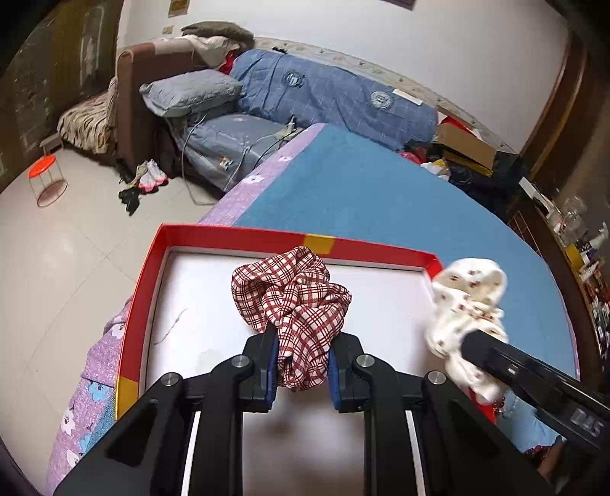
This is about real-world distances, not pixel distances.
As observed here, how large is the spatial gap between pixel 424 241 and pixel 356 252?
14.4 centimetres

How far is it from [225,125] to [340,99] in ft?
2.324

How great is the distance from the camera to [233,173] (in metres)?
1.140

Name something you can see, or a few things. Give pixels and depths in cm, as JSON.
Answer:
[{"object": "red plaid scrunchie", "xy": [294, 301], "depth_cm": 9.9}, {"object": "cream scrunchie", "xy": [469, 301], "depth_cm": 11.3}, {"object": "red-rimmed tray", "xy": [244, 233], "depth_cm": 17.5}, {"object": "blue bed cover", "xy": [381, 198], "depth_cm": 32.2}]

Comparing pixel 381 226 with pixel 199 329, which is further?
pixel 381 226

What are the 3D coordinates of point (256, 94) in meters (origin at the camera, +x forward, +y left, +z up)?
(1.282, 0.319, 1.085)

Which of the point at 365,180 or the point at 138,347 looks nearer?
the point at 138,347

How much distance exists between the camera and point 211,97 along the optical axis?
3.549ft

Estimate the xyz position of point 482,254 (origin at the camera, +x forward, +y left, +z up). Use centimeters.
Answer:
(32.6, -31.5, 0.4)

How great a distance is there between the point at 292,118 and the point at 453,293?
1.451 meters

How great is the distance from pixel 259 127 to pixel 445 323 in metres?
1.393

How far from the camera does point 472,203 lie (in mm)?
464

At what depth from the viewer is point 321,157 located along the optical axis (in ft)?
1.157

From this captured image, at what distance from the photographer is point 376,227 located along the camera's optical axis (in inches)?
10.87

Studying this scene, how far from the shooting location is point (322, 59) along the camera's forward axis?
49.22 inches

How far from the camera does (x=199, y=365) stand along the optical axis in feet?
0.411

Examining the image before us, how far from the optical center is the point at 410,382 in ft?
0.216
